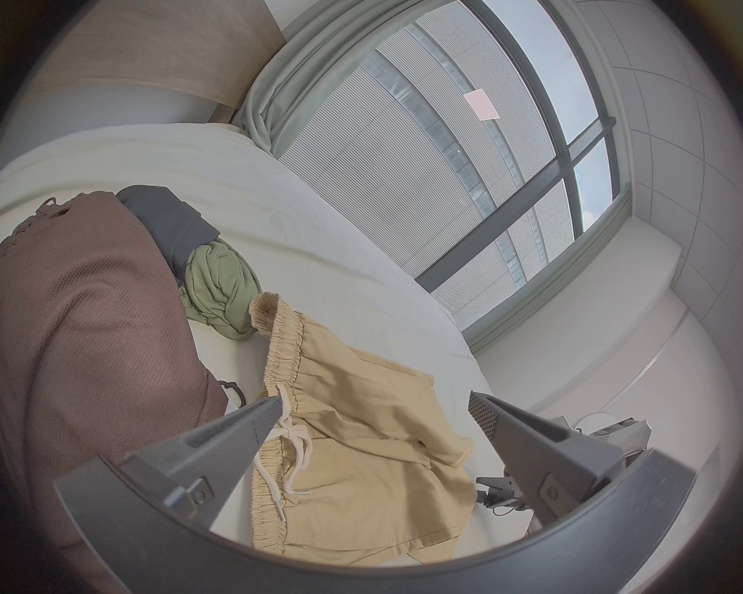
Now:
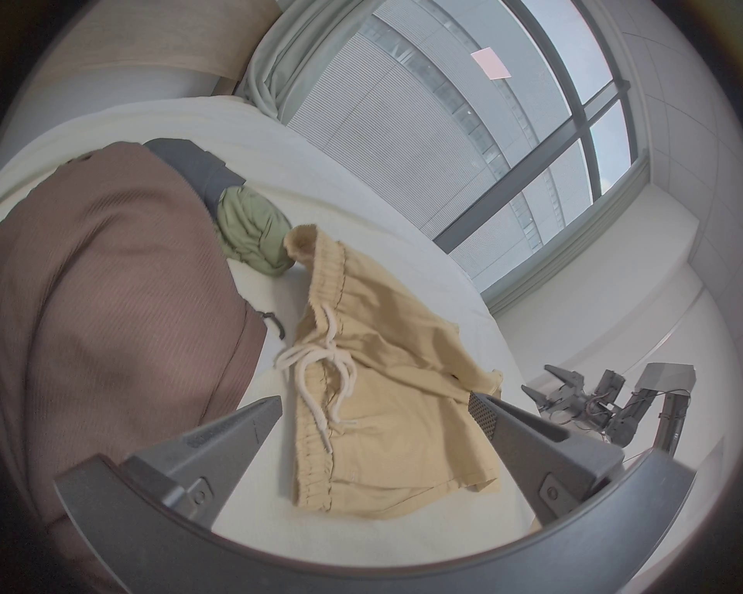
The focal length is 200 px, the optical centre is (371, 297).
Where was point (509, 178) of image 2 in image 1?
[495, 217]
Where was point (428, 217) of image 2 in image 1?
[413, 252]
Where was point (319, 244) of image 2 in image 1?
[276, 323]
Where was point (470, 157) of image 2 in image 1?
[457, 198]
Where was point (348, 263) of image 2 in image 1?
[304, 344]
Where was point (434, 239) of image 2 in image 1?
[418, 277]
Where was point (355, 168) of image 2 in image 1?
[343, 204]
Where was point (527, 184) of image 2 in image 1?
[512, 223]
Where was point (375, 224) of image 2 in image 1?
[356, 269]
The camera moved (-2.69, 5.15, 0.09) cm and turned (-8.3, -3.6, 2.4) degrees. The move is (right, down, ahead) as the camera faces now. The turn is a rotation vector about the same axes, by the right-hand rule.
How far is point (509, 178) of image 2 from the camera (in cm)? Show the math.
In image 1: (495, 217)
Lens distortion: too large to triangulate
Depth ≈ 110.8 cm
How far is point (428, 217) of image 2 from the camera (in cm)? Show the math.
In image 1: (413, 252)
Lens distortion: small
Without the rotation = (413, 252) rotated by (8.3, 3.6, -2.4) degrees = (426, 217)
Shift in x = 426 − 428 = -2 px, too small to triangulate
Depth ≈ 133.7 cm
